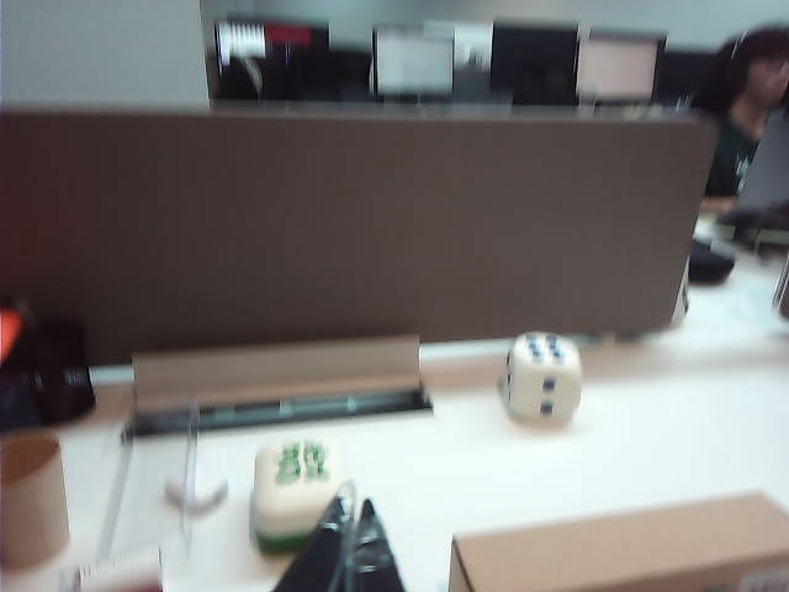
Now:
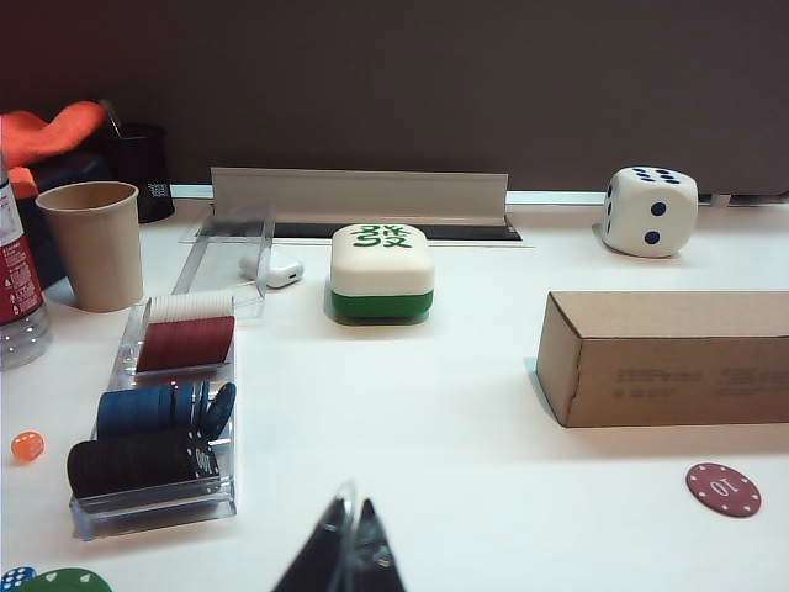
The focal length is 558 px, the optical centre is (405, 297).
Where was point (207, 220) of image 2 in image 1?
[130, 413]
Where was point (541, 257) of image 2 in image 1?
[451, 432]
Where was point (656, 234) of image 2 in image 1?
[549, 407]
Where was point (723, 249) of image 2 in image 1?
[609, 406]
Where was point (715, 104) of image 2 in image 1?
[593, 266]
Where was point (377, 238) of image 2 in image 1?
[298, 467]
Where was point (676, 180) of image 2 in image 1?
[562, 356]
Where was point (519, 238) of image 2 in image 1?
[431, 406]
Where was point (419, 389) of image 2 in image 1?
out of view
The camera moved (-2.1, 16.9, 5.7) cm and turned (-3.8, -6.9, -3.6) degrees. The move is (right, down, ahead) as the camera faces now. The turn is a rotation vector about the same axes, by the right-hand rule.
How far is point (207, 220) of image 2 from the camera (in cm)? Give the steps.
Match in image 1: (130, 413)
Lens distortion: small
Without the rotation = (130, 413) rotated by (3.8, 6.9, 3.6) degrees = (206, 356)
Shift in y = 356 − 220 = 136 px
Pixels from centre = 356 − 297 = 59 px
Depth = (focal length × move down − pixels from centre × move ahead) ÷ shift = (558 × 16.9 − 59 × 5.7) ÷ 136 = (9430.2 − 336.3) ÷ 136 = 9093.9 ÷ 136 = 66.9 cm
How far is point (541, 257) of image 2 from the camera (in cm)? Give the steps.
Match in image 1: (451, 432)
Lens distortion: small
Without the rotation = (451, 432) rotated by (3.8, 6.9, 3.6) degrees = (511, 400)
Shift in y = 400 − 257 = 143 px
Pixels from centre = 400 − 297 = 103 px
Depth = (focal length × move down − pixels from centre × move ahead) ÷ shift = (558 × 16.9 − 103 × 5.7) ÷ 143 = (9430.2 − 587.1) ÷ 143 = 8843.1 ÷ 143 = 61.8 cm
